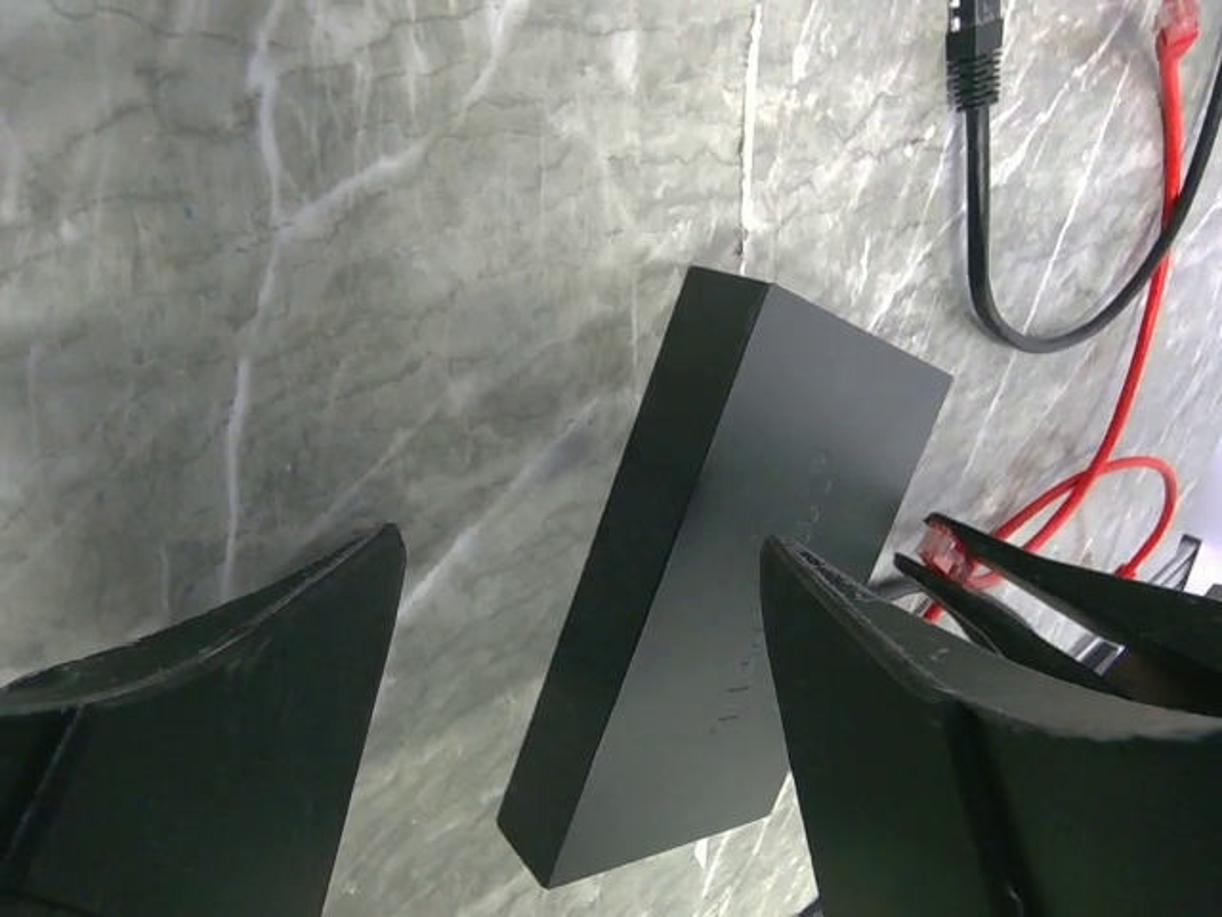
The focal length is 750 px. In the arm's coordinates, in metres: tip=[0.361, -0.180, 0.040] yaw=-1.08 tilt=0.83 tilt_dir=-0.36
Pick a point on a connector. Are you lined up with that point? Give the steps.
Connector: pixel (978, 27)
Spot straight below the gripper: (506, 506)
Gap right in the picture ~ 0.145 m
Gap up in the picture ~ 0.108 m
Picture right, in the arm's axes = (cos(yaw), sin(yaw)) = (cos(-1.08), sin(-1.08)) = (0.471, -0.882)
Picture up, in the arm's axes = (-sin(yaw), cos(yaw)) = (0.882, 0.471)
Move = gap right * picture right + gap up * picture up = 0.145 * (0.471, -0.882) + 0.108 * (0.882, 0.471) = (0.164, -0.077) m
New position = tip + move = (0.361, -0.180) + (0.164, -0.077) = (0.525, -0.257) m
Distance to move = sqrt(0.164**2 + (-0.077)**2) = 0.181 m
Lined up (within 0.02 m)? 0.181 >= 0.02, so no
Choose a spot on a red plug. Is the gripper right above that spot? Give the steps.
Red plug: pixel (1177, 42)
Spot straight below the gripper: (506, 506)
Gap right in the picture ~ 0.309 m
Gap up in the picture ~ 0.120 m
Picture right, in the arm's axes = (cos(yaw), sin(yaw)) = (cos(-1.08), sin(-1.08)) = (0.471, -0.882)
Picture up, in the arm's axes = (-sin(yaw), cos(yaw)) = (0.882, 0.471)
Move = gap right * picture right + gap up * picture up = 0.309 * (0.471, -0.882) + 0.120 * (0.882, 0.471) = (0.251, -0.216) m
New position = tip + move = (0.361, -0.180) + (0.251, -0.216) = (0.612, -0.396) m
Distance to move = sqrt(0.251**2 + (-0.216)**2) = 0.331 m
Lined up (within 0.02 m)? 0.331 >= 0.02, so no
